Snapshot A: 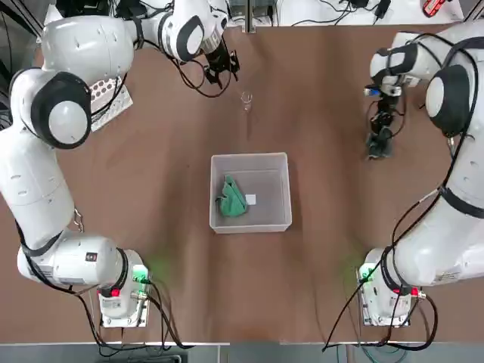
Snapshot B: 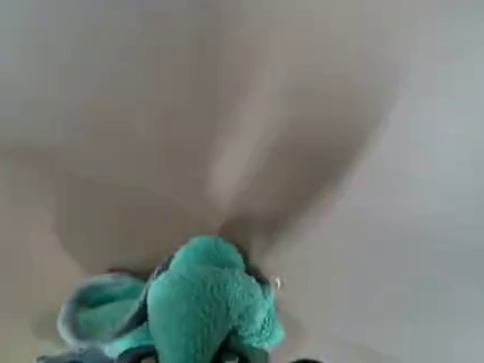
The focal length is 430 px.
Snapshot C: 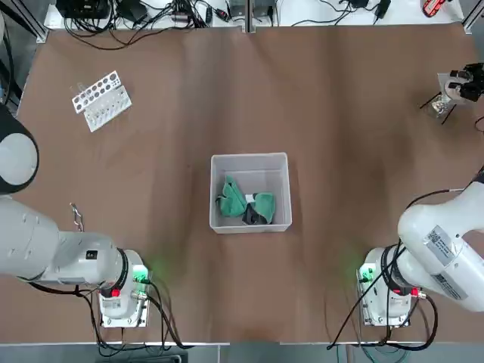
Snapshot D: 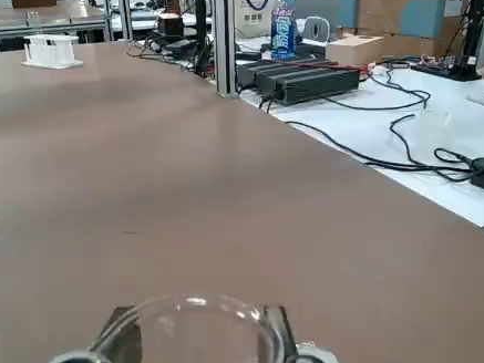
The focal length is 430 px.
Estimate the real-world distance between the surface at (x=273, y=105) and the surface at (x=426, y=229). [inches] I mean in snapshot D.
22.2 in
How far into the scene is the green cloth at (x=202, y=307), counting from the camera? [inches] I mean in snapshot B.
4.6 in
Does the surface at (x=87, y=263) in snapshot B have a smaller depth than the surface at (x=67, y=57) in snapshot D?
Yes
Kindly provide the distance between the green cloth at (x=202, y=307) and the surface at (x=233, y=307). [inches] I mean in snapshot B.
0.4 in
